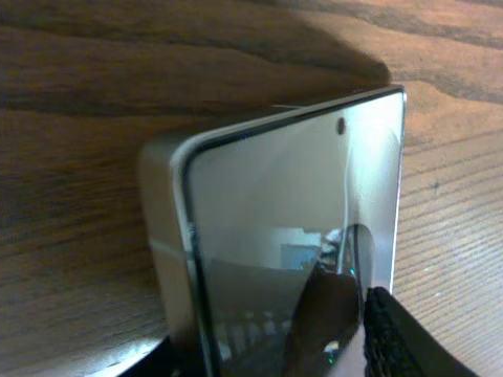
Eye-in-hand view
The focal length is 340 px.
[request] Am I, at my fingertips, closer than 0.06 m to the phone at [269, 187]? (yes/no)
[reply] yes
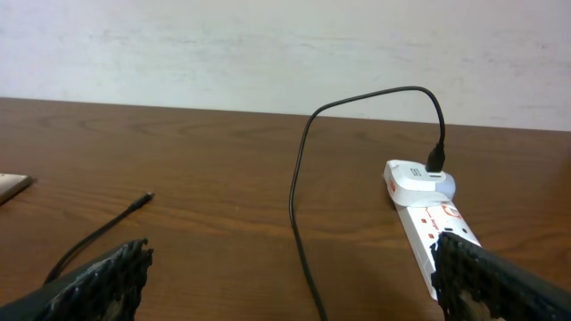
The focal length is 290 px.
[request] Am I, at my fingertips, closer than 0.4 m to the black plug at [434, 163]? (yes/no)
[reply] yes
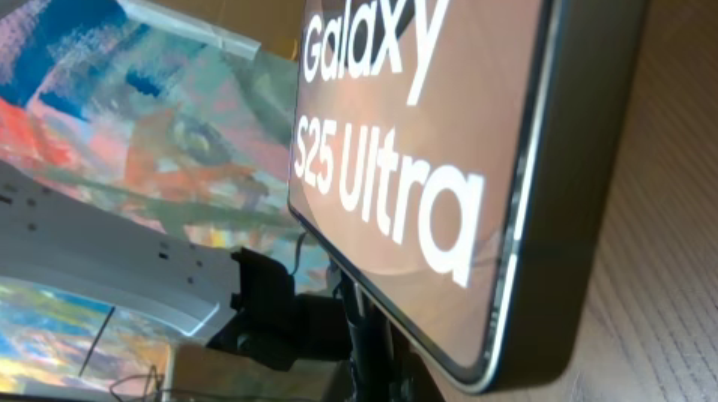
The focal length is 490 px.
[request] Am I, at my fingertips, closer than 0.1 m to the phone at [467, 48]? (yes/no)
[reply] yes
